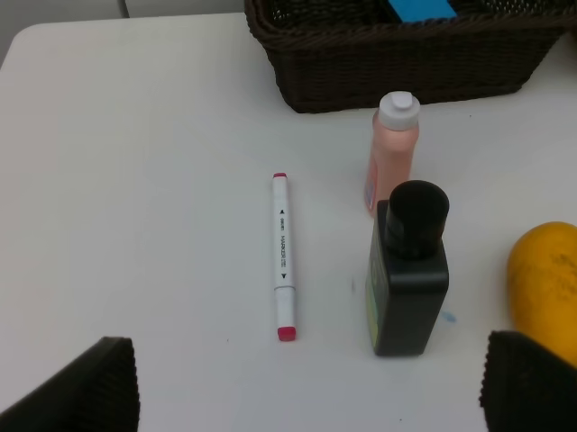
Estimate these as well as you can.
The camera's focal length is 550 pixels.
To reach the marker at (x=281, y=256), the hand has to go left.
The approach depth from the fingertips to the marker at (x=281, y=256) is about 0.268 metres.
